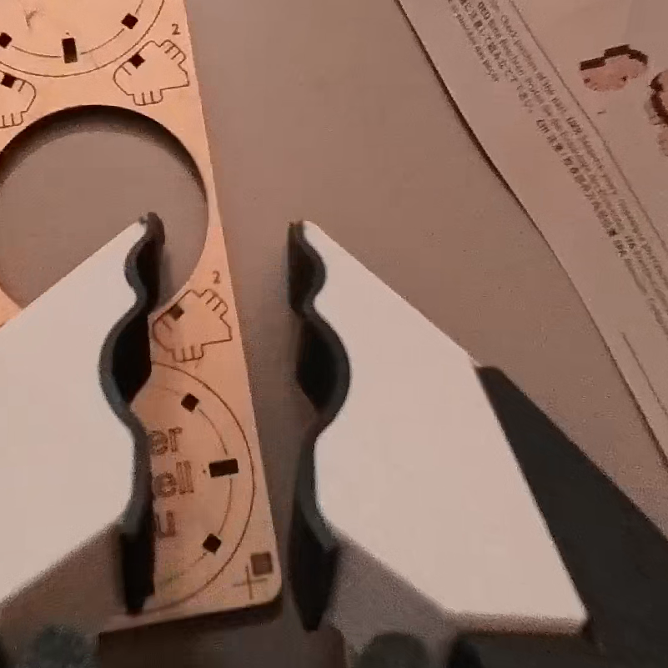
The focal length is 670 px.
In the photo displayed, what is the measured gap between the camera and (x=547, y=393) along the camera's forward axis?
0.565 ft

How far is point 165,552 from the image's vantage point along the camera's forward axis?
0.150 meters

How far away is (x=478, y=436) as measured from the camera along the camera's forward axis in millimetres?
87

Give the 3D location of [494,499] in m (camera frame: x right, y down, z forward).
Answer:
(0.016, 0.018, 0.079)

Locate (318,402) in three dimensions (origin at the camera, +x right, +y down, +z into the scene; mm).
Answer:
(-4, 11, 110)

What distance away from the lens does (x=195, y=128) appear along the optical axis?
157 mm

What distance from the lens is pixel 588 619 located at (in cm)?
7.0

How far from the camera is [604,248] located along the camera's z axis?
0.165 m

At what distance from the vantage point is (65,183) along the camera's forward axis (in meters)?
0.152

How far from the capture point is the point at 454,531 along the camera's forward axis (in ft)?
0.247

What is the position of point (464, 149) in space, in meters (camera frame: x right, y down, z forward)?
(0.030, -0.046, 0.172)

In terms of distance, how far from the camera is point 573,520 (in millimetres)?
78
